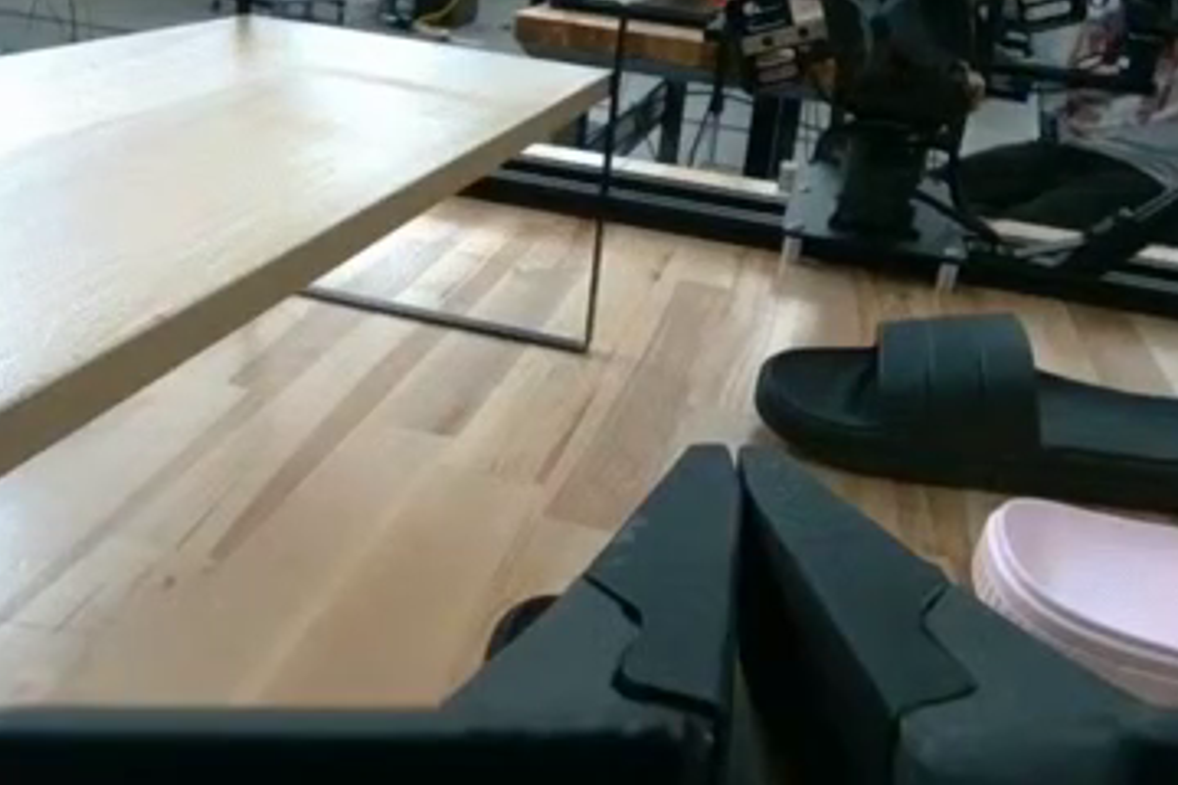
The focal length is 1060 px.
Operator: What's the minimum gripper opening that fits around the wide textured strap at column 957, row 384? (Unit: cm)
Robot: 6.9 cm.
